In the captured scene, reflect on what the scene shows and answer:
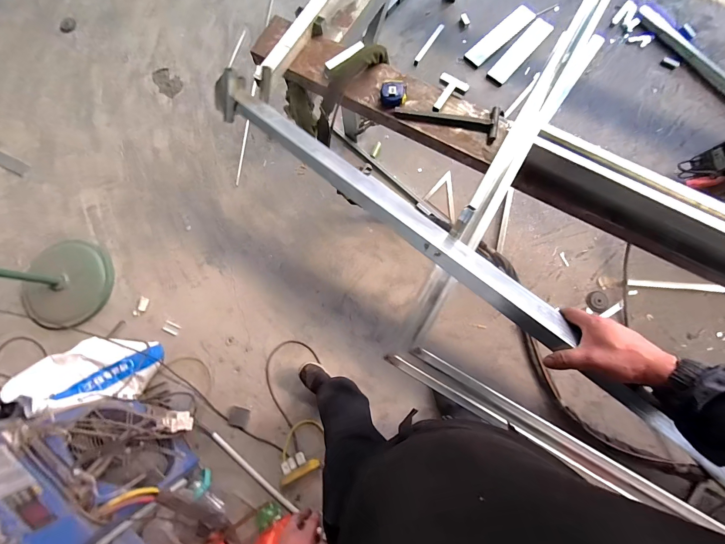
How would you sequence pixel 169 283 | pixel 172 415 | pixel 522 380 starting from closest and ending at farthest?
pixel 172 415 < pixel 522 380 < pixel 169 283

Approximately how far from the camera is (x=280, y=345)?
55.21 inches

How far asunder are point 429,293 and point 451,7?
1813 millimetres

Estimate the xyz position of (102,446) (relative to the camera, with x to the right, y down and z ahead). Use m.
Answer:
(-0.807, 0.543, 0.979)

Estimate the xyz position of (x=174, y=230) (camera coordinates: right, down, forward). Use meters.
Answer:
(-0.913, -0.199, 1.528)

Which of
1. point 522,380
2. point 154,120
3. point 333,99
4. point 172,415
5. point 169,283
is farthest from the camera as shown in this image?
point 154,120

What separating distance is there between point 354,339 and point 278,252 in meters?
0.534

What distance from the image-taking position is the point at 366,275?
1.408 metres

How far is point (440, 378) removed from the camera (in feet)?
2.093

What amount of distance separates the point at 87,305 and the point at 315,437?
115.2 centimetres

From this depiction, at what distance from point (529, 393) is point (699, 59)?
6.037ft

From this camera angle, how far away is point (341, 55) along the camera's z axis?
876mm

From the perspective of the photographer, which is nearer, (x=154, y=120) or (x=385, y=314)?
(x=385, y=314)

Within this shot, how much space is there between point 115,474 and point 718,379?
1380 millimetres

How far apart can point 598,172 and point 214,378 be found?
4.994 ft

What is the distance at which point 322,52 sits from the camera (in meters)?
0.938

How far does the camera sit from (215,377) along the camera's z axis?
54.07 inches

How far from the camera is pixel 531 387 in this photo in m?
1.324

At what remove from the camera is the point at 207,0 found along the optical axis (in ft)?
5.891

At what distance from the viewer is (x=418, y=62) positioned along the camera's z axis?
166.4cm

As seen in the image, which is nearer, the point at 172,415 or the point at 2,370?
the point at 172,415

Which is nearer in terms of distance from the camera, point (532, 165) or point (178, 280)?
point (532, 165)

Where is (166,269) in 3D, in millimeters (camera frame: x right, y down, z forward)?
(-927, -13, 1487)
